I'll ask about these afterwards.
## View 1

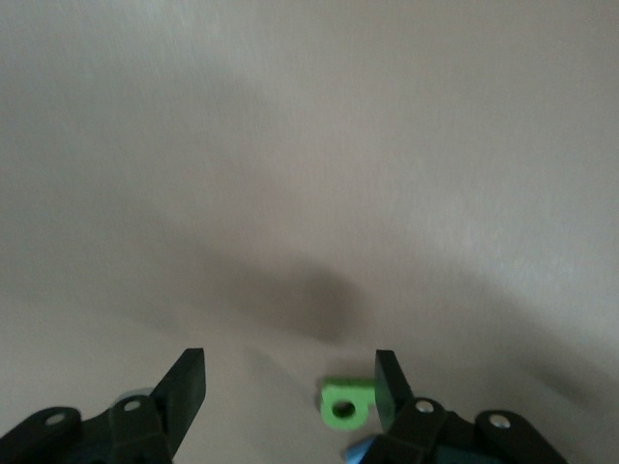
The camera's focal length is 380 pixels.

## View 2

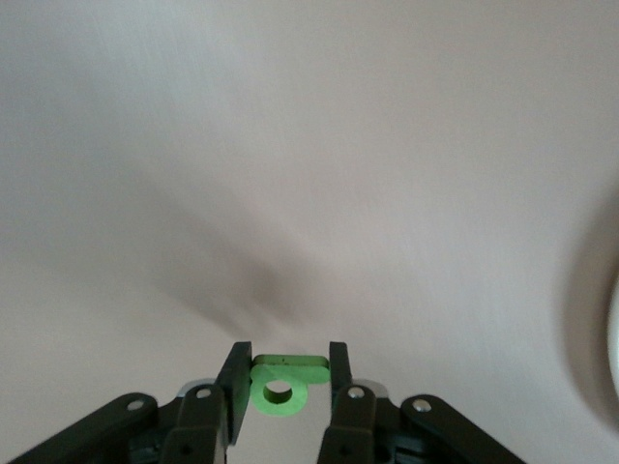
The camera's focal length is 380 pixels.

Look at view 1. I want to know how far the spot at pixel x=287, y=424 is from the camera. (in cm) 19.5 cm
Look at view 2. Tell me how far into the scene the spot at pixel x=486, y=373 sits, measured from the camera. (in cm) 20.9 cm
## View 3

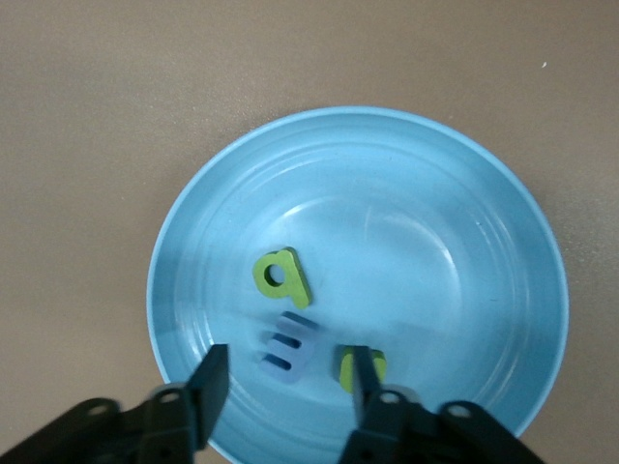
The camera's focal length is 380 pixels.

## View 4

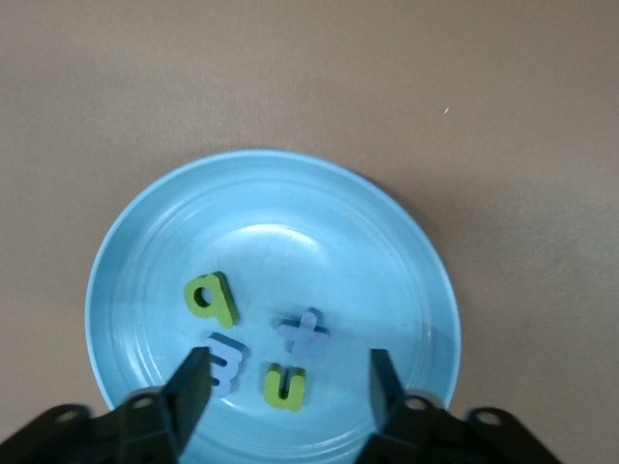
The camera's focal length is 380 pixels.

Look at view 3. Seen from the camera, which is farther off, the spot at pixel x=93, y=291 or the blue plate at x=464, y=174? The spot at pixel x=93, y=291
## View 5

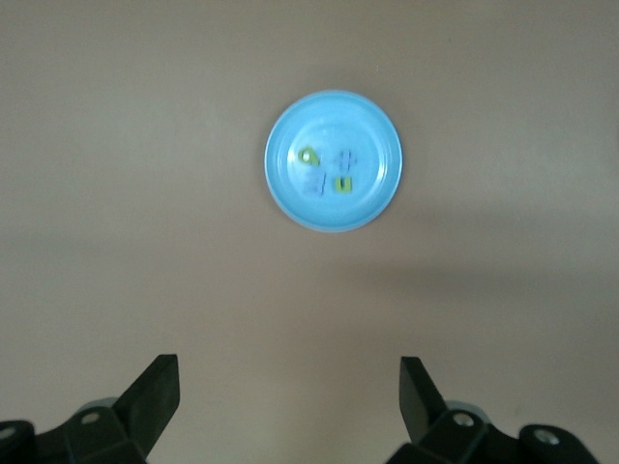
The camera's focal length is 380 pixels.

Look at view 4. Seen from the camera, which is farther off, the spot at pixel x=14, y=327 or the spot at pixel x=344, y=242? The spot at pixel x=14, y=327
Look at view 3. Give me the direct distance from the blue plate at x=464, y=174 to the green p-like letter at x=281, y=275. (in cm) 10.1 cm
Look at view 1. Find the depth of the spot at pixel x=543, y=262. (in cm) 17.8 cm
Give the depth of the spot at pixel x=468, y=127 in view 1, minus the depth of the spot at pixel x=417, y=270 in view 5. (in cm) -42.4 cm
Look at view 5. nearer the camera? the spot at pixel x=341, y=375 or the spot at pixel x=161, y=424 The spot at pixel x=161, y=424
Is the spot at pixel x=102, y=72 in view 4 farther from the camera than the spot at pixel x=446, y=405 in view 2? Yes
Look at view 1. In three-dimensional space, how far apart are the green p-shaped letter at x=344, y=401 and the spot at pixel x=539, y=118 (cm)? 16.3 cm
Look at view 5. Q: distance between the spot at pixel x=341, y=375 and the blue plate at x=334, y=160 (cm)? 35.0 cm
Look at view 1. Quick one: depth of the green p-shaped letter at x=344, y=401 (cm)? 19.0 cm
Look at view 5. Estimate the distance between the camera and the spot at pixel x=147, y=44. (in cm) 54.3 cm
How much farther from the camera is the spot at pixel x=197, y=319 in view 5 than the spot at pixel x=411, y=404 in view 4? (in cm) 49.8 cm
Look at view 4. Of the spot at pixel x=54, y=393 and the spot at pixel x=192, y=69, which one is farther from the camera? The spot at pixel x=54, y=393
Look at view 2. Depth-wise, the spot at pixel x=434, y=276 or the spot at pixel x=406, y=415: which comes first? The spot at pixel x=406, y=415
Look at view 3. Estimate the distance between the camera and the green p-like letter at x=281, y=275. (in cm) 19.5 cm
